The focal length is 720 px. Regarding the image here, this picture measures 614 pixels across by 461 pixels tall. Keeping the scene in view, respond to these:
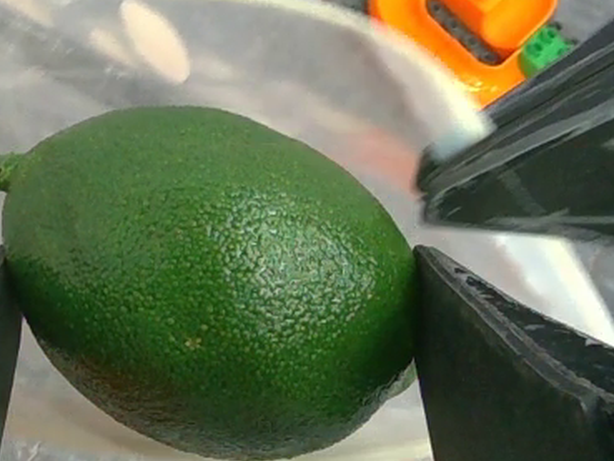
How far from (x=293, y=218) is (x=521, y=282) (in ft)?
0.23

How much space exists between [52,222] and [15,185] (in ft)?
0.05

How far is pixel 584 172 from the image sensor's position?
0.14 meters

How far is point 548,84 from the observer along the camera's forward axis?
14.1cm

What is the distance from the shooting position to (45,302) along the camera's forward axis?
119mm

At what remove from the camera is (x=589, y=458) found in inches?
3.21

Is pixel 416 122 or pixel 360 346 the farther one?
pixel 416 122

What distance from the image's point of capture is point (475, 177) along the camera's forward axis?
14.2 centimetres

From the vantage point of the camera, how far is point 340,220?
12.6 cm

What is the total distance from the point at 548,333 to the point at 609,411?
25 mm

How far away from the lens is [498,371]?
10.6 cm

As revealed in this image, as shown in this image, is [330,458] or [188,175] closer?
[188,175]

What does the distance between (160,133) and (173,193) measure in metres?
0.01

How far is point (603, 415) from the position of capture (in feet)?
0.26

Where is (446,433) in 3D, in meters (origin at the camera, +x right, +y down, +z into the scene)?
(0.024, 0.035, 0.131)

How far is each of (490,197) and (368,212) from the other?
0.03 meters

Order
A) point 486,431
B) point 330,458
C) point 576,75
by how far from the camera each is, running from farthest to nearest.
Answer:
point 330,458
point 576,75
point 486,431

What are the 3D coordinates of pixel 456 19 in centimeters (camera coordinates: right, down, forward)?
(9.5, -13.7, 46.8)

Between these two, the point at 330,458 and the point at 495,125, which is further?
the point at 330,458

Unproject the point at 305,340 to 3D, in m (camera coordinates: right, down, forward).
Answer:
(-0.001, 0.017, 0.118)

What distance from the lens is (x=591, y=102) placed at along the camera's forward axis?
0.438ft

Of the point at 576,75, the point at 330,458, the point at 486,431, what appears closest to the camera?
the point at 486,431

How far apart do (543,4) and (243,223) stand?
42.4 centimetres
